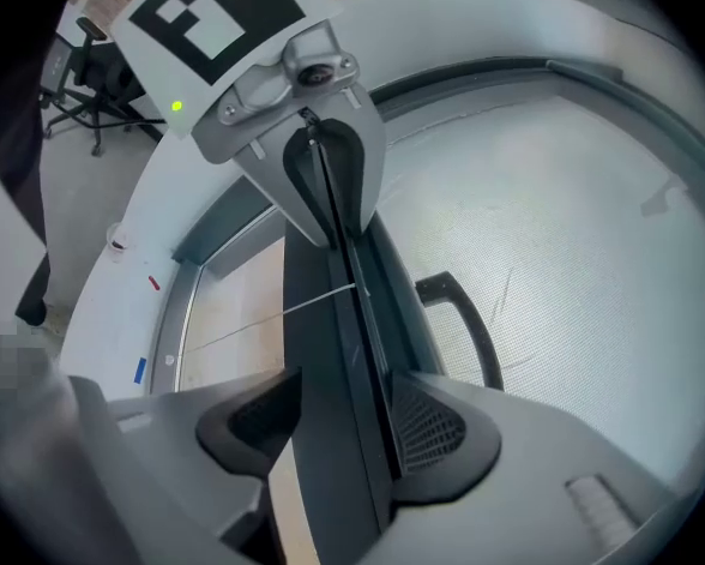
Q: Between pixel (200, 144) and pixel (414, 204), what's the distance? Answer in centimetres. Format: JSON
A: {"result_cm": 25.8}
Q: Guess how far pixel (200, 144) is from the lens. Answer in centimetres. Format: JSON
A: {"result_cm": 7.0}
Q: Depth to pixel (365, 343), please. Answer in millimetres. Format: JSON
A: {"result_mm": 105}
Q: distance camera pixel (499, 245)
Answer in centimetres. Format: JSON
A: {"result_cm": 17.9}
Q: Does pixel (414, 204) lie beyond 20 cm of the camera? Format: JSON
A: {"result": true}
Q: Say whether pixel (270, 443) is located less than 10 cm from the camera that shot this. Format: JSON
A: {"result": true}
